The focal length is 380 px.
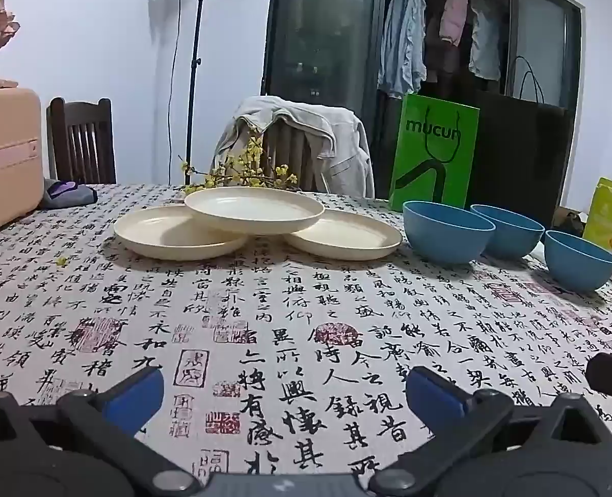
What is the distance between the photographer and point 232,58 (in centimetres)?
189.2

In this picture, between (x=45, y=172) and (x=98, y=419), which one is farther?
(x=45, y=172)

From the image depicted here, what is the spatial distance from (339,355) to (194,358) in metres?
0.120

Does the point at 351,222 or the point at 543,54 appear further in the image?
the point at 543,54

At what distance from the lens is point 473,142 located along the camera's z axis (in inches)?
31.12

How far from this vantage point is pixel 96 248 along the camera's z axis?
470mm

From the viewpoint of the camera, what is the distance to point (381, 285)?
0.458 m

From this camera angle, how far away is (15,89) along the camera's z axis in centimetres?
47.0

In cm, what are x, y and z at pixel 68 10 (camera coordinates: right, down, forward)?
(-69.1, -73.6, 81.0)

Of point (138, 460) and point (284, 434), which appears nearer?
point (138, 460)

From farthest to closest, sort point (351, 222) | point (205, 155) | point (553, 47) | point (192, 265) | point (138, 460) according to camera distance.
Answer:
point (553, 47)
point (205, 155)
point (351, 222)
point (192, 265)
point (138, 460)

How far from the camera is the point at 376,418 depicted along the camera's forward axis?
243 mm

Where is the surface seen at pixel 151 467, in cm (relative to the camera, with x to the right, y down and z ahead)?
(-2.8, 4.0, 5.8)

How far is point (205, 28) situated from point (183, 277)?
1838 millimetres

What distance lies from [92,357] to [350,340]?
22.4cm

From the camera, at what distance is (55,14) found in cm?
74.6

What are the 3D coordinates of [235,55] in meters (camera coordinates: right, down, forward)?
(-0.376, -1.074, 1.896)

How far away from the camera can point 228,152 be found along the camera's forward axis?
143.7 centimetres

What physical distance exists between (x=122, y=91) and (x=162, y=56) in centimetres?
49.2

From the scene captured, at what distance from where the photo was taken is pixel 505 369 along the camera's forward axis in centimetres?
30.9

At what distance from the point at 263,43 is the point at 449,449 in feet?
7.506

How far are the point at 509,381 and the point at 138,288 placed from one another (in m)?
0.380

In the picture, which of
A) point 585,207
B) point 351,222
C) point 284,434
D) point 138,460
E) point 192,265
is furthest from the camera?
point 585,207
